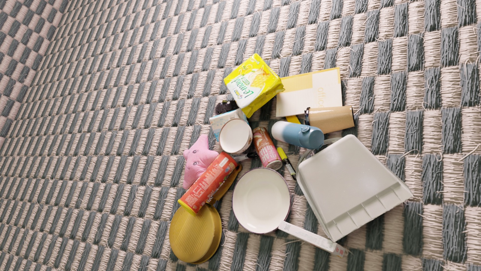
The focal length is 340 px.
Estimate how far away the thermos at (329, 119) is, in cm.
100.0
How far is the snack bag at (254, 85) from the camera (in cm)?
115.6
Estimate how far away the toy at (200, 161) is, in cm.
119.9
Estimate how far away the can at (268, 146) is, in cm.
108.6
